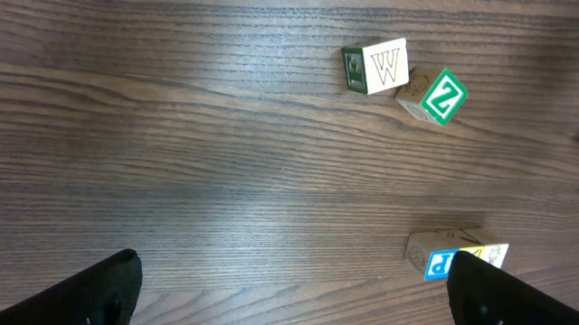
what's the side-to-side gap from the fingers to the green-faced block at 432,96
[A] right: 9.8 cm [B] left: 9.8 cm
A
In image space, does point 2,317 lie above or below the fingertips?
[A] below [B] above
A
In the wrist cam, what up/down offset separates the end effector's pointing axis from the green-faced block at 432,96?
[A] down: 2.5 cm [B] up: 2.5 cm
B
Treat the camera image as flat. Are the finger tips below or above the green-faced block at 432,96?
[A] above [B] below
B
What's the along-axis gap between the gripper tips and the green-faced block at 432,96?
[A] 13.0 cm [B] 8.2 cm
A
